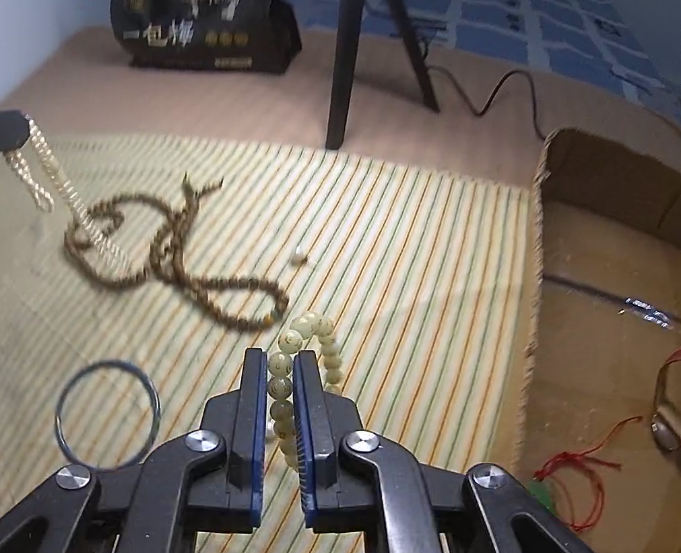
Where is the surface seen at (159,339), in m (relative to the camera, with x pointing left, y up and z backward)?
(0.108, -0.040, -0.231)

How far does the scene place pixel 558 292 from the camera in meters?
0.243

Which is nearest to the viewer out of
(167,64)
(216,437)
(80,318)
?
(216,437)

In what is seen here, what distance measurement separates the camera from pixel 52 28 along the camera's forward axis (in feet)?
1.595

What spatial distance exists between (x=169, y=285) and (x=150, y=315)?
0.079 ft

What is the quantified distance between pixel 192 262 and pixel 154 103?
0.804ft

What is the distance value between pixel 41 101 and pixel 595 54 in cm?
86.5

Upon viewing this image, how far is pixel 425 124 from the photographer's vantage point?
1.186ft

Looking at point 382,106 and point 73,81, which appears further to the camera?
point 73,81

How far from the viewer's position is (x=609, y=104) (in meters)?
0.400

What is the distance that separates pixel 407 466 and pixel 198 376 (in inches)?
6.75

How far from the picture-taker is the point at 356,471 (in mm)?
78

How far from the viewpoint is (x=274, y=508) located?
18.0 cm

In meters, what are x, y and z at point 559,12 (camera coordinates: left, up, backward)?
(-0.493, 0.534, -0.657)

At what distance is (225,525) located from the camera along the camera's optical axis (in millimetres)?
67

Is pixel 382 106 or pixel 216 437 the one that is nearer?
pixel 216 437

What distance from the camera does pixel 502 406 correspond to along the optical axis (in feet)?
0.686
